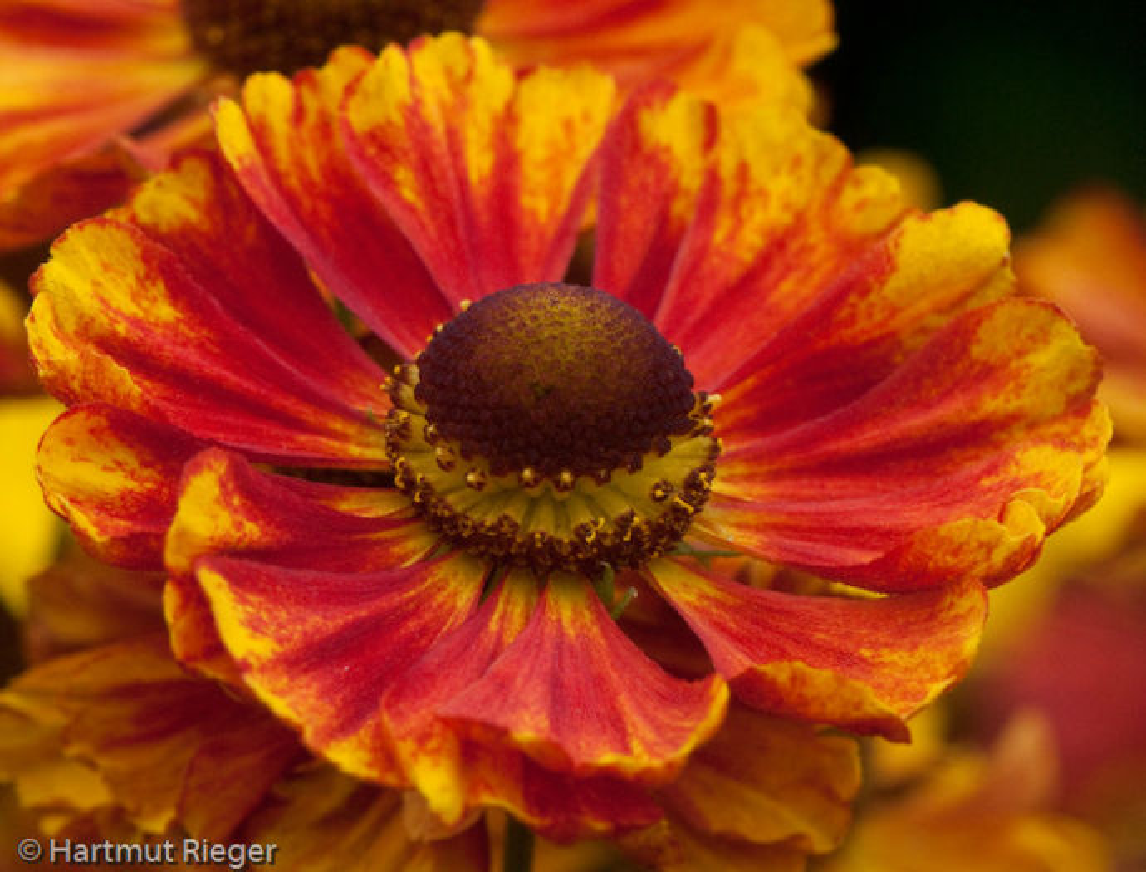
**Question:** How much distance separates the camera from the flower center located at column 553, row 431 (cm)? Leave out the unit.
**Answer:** 14.3

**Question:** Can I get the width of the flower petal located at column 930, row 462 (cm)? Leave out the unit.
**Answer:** 1.2

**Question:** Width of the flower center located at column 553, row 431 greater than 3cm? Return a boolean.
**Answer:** false

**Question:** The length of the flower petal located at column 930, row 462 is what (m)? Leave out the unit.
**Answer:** 0.021

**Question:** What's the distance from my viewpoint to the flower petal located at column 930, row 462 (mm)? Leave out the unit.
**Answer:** 149

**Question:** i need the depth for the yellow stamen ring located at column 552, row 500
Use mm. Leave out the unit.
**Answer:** 147

